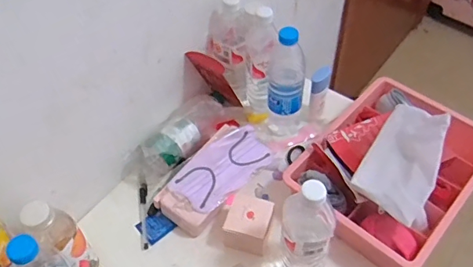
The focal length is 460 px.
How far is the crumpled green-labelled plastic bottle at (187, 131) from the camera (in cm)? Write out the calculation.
Edges: (139, 175), (220, 94)
Physical size: about 20.4 cm
Size in pixels = sqrt((220 - 139)^2 + (175 - 94)^2) = 115 px
Distance from the camera = focal length * physical size / size in pixels = 460 * 20.4 / 115 = 81.6 cm
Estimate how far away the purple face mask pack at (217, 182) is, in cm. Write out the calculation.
Edges: (165, 216), (254, 128)
Physical size: about 21.3 cm
Size in pixels = sqrt((254 - 165)^2 + (216 - 128)^2) = 125 px
Distance from the camera = focal length * physical size / size in pixels = 460 * 21.3 / 125 = 78.4 cm
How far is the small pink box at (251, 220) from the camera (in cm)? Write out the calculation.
Edges: (254, 196), (240, 250)
Physical size: about 8.7 cm
Size in pixels = sqrt((254 - 240)^2 + (250 - 196)^2) = 56 px
Distance from the camera = focal length * physical size / size in pixels = 460 * 8.7 / 56 = 71.5 cm
